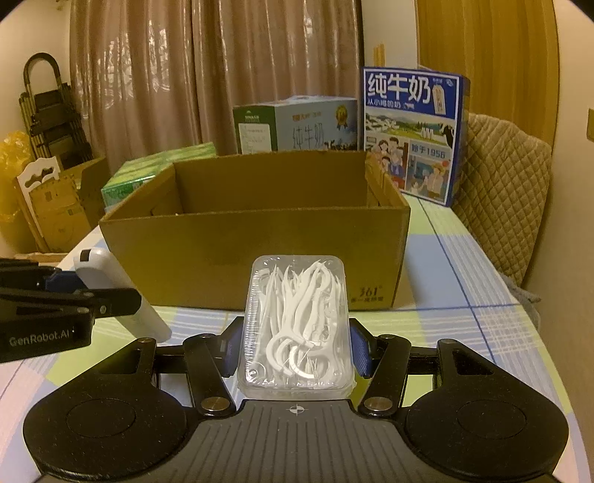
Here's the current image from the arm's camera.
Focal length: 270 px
closer: the spot at pixel (205, 298) or the spot at pixel (185, 93):
The spot at pixel (205, 298)
depth reading for the spot at pixel (445, 174):
49 cm
the spot at pixel (205, 298) → the spot at pixel (193, 95) length:
141 cm
spatial distance the spot at pixel (433, 198) to the spot at pixel (89, 146):
211 cm
the spot at pixel (89, 146) camera range:
146 cm
the spot at pixel (456, 298) camera distance:
31 cm
distance from camera to the spot at pixel (193, 95):
126 cm
